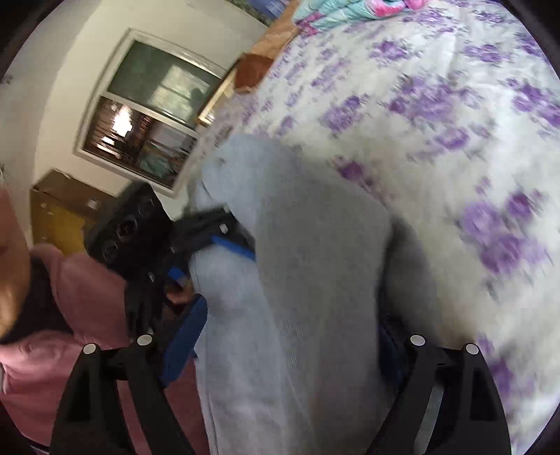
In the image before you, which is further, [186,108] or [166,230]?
[186,108]

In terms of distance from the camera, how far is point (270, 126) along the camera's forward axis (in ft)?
1.024

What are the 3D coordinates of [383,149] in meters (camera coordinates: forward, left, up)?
(0.137, -0.076, 0.066)

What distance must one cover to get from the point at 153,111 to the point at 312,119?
1.856 m

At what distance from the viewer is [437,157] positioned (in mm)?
102

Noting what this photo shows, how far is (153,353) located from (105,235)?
0.472 feet

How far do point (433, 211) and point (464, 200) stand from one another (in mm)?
21

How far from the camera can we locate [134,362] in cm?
5.4

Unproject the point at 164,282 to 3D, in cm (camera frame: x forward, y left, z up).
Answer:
(19.8, 12.2, -4.5)

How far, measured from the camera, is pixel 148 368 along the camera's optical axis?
53mm

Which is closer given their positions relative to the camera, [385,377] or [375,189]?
[385,377]

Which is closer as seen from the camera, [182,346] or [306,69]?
[182,346]

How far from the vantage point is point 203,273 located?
0.220 meters

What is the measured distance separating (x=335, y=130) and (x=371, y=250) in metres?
0.136

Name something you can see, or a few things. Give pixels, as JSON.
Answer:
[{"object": "grey cloth", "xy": [298, 280]}]

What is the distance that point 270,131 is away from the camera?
30.5 centimetres

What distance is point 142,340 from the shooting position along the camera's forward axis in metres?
0.068

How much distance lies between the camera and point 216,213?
0.230 m
